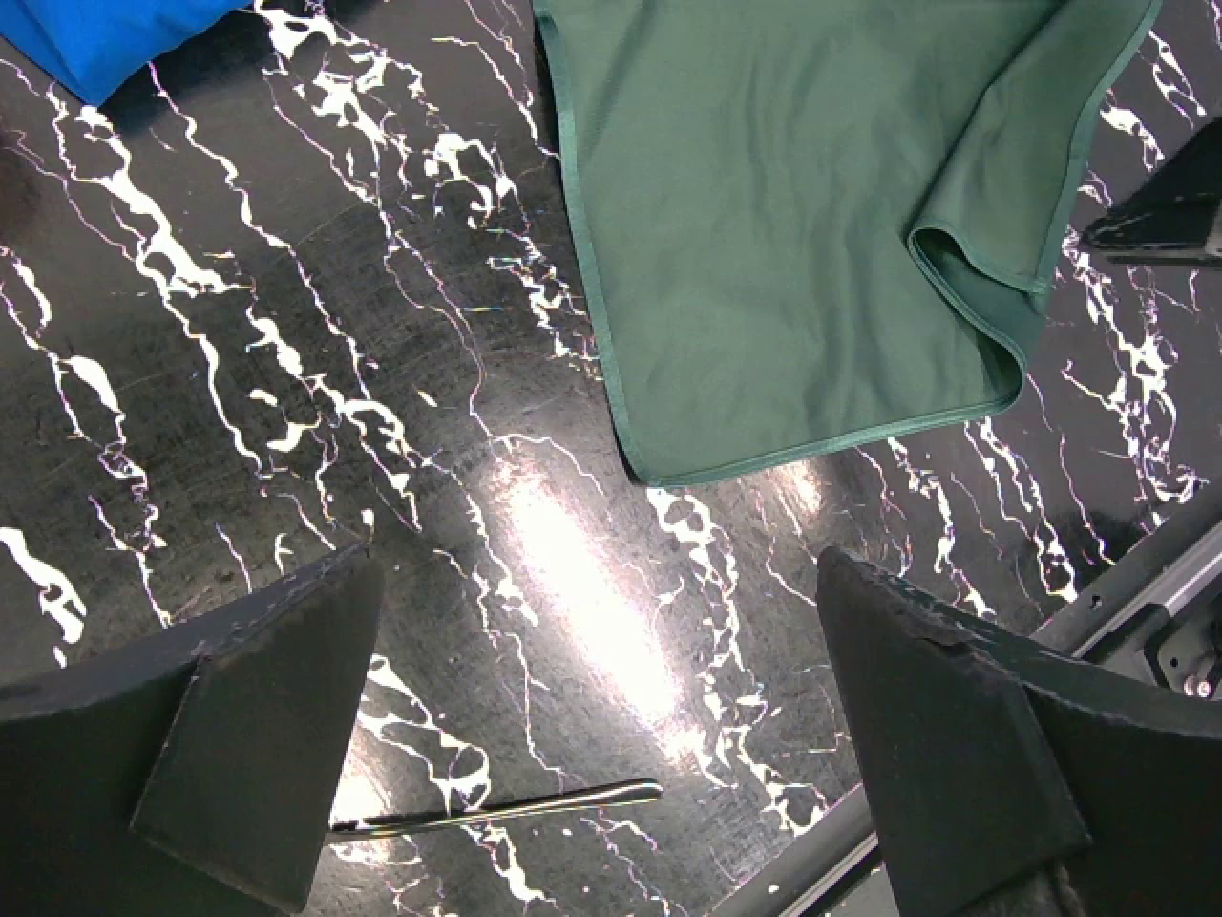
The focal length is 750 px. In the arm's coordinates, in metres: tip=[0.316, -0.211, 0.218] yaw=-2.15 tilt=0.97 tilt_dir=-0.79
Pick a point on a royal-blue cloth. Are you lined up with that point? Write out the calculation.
Royal-blue cloth: at (90, 42)
Spot straight below the gripper: (477, 536)
Gap right in the image: about -0.153 m
Gap up in the image: about 0.185 m
Image right, in the arm's axes = (cos(yaw), sin(yaw)) = (cos(-2.15), sin(-2.15)) = (-0.547, -0.837)
Image up, in the arm's axes = (-sin(yaw), cos(yaw)) = (0.837, -0.547)
Move = gap right * image right + gap up * image up = -0.153 * (-0.547, -0.837) + 0.185 * (0.837, -0.547) = (0.239, 0.027) m
New position = tip + move = (0.316, -0.211) + (0.239, 0.027) = (0.555, -0.184) m
Distance to move = sqrt(0.239^2 + 0.027^2) = 0.241 m
Lined up (within 0.02 m)? 0.241 >= 0.02, so no
